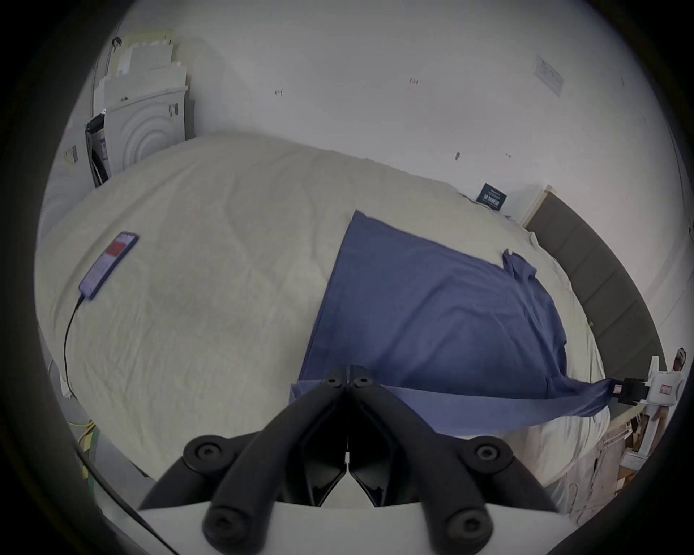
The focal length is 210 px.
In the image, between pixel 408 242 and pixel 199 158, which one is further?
pixel 199 158

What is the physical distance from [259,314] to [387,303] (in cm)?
18.4

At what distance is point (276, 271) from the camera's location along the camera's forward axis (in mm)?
296

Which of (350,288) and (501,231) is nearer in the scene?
(350,288)

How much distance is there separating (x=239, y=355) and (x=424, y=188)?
850mm

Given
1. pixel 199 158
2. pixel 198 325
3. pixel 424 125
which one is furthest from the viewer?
pixel 424 125

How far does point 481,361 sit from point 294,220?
42.5cm

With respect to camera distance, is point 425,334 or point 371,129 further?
point 371,129

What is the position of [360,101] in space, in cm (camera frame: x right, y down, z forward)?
(6.4, -85.0, 74.3)

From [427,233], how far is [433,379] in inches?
14.08

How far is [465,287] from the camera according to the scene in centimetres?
37.5

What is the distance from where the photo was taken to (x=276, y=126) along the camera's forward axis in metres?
0.869

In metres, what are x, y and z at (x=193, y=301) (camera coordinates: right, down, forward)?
(-0.210, 0.032, 0.228)

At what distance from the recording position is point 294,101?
76.4 centimetres

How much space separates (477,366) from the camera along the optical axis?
266 millimetres

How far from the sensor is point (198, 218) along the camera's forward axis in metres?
0.329

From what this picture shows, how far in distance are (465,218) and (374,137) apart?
0.611 metres

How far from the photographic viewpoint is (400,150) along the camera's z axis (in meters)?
0.889

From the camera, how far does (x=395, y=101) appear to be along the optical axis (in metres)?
0.714

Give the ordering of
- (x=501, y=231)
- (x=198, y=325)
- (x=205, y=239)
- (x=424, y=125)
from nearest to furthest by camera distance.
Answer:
(x=198, y=325), (x=205, y=239), (x=501, y=231), (x=424, y=125)

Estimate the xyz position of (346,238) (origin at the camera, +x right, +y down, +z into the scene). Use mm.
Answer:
(-2, -75, 382)

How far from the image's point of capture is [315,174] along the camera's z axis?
566mm
